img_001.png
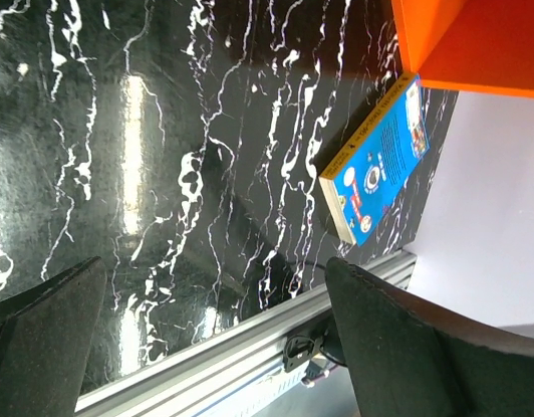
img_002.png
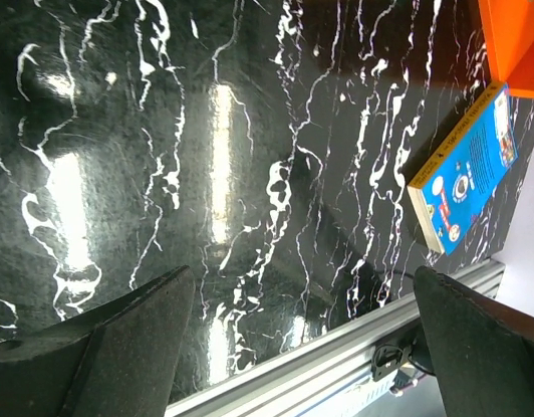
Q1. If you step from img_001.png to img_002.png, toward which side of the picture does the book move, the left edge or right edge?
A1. Right edge.

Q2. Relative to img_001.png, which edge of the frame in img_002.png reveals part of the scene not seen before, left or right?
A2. Left.

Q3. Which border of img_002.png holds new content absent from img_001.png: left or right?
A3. Left.

